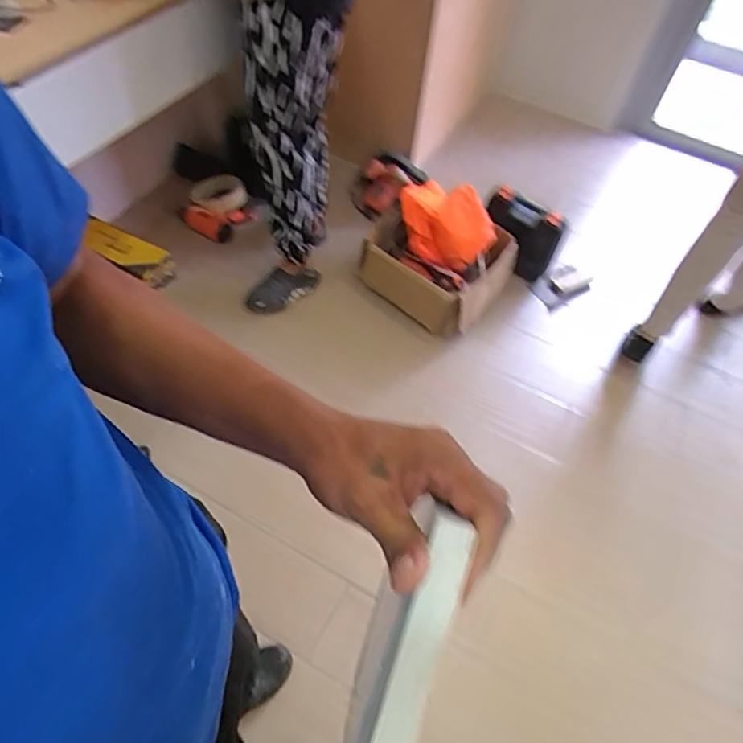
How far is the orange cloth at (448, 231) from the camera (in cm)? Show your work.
Edges: (405, 226), (494, 226)
Actual size ≈ 28.6 cm
Size in the image = 494 − 405 = 89 px
Focal length ≈ 560 px
Depth = focal length × actual size ÷ size in the image = 560 × 28.6 ÷ 89 = 180.0 cm
